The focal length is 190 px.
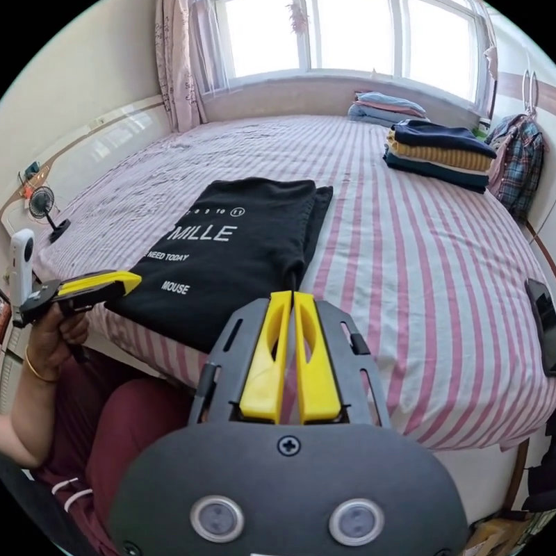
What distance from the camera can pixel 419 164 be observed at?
502mm

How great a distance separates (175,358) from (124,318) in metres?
0.146

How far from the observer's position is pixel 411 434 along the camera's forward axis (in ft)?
0.523

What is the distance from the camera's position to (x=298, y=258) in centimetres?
26.0

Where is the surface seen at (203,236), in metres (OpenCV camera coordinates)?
(-0.150, -0.085, 0.374)

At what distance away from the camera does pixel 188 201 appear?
1.773 feet

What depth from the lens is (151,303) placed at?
0.272 m

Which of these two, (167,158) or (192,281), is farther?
(167,158)

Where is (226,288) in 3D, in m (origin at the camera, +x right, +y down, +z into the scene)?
(-0.072, 0.013, 0.268)

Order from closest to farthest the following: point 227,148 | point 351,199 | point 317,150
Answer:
point 351,199 → point 317,150 → point 227,148

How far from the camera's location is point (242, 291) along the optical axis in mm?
260

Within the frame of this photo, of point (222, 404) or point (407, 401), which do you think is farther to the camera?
point (407, 401)

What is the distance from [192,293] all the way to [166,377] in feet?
0.607

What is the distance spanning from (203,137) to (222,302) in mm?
1710

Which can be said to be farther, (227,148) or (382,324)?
(227,148)

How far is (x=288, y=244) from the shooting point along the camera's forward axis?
29.5 centimetres

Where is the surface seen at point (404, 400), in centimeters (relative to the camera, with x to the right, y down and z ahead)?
(14.9, 14.3, 17.0)

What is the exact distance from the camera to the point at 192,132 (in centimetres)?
167.7

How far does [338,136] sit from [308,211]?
2.892 ft

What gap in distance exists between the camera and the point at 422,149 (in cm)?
45.9

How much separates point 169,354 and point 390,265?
0.386m

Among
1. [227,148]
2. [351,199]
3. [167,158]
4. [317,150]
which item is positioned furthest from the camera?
[167,158]

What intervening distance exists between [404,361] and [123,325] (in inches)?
18.78
